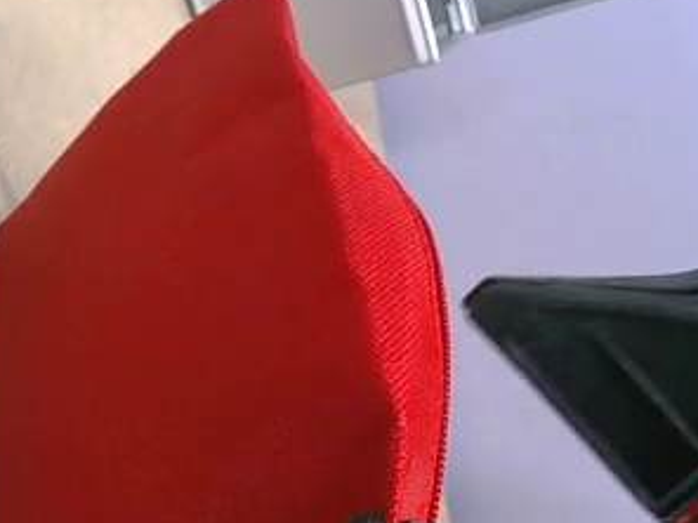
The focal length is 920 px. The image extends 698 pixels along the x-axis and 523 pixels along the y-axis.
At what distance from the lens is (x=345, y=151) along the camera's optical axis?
20.1 cm

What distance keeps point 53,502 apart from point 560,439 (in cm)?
66.8

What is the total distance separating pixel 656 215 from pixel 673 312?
1.883ft

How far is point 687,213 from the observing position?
784mm

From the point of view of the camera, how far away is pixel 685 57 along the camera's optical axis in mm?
794

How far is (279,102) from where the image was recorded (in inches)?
8.44

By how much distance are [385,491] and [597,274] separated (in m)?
0.695

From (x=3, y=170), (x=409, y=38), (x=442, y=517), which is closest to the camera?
(x=3, y=170)

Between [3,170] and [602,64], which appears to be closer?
[3,170]

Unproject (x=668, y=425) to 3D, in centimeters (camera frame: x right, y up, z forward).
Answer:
(9.3, -4.7, 25.6)

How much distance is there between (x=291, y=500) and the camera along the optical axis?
15.9cm

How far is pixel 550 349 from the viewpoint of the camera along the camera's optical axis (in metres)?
0.255

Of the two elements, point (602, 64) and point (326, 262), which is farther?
point (602, 64)

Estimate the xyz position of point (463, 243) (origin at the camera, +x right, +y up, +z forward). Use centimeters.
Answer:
(10.6, 1.5, 84.5)

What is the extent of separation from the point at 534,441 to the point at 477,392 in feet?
0.224

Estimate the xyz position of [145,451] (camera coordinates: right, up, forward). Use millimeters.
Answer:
(-40, -38, 184)

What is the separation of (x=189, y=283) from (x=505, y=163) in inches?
26.35

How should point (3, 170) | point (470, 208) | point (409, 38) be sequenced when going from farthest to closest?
1. point (470, 208)
2. point (409, 38)
3. point (3, 170)

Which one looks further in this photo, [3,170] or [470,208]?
[470,208]

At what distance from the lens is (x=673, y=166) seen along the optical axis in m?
0.790

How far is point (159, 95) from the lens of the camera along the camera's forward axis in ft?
0.802

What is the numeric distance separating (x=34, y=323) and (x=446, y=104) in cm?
66.8

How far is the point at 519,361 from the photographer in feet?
0.842
